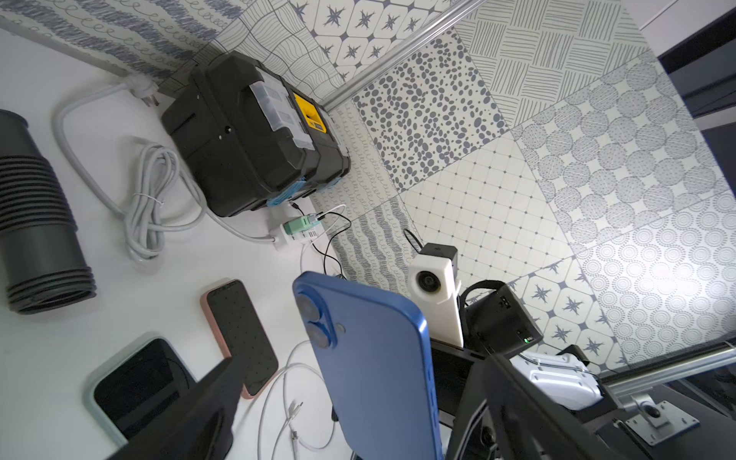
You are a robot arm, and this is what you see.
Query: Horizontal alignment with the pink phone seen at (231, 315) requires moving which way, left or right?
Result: Left
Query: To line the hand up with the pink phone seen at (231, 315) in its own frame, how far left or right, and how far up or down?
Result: Left by 177 millimeters / down by 171 millimeters
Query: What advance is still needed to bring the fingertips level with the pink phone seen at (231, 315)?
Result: 195 millimeters
